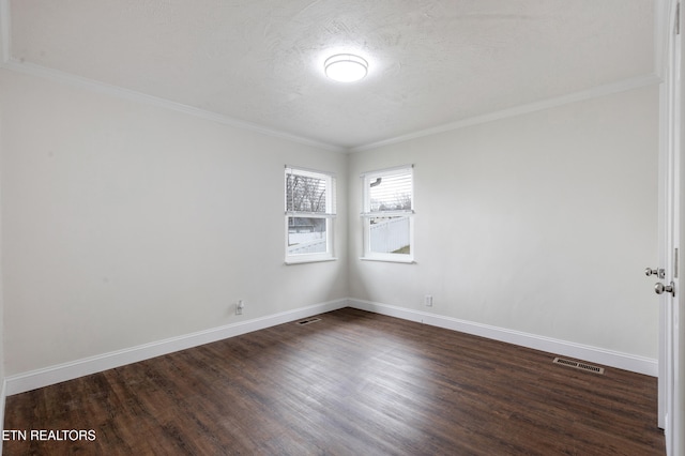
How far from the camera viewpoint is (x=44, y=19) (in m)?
2.05

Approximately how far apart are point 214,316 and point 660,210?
13.1 feet

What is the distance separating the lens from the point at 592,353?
3.10 metres

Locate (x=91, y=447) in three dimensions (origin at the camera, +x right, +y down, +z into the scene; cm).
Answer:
(-148, 129, 193)

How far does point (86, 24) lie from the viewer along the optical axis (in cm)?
209

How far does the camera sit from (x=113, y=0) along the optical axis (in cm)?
188

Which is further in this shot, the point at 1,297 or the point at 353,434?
the point at 1,297

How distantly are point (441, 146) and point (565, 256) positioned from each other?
6.25 ft

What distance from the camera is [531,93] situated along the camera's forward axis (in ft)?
10.4

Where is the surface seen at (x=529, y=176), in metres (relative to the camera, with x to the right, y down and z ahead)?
(2.00, -0.56, 3.51)

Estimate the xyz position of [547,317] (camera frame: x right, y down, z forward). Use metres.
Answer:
(2.11, 0.92, 3.38)

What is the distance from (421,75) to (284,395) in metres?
2.83

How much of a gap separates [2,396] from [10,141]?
1.88 metres

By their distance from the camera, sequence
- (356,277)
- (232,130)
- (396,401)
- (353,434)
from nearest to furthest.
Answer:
(353,434), (396,401), (232,130), (356,277)

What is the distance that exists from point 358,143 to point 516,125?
7.26 feet

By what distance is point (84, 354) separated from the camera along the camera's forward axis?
9.38 feet

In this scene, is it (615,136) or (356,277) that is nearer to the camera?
(615,136)

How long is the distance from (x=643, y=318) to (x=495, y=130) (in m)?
2.29

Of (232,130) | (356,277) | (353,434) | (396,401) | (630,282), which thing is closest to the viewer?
(353,434)

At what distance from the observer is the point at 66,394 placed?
2.53m

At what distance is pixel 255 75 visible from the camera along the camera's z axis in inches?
109

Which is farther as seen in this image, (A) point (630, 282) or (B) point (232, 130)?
(B) point (232, 130)

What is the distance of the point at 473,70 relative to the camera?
2697mm
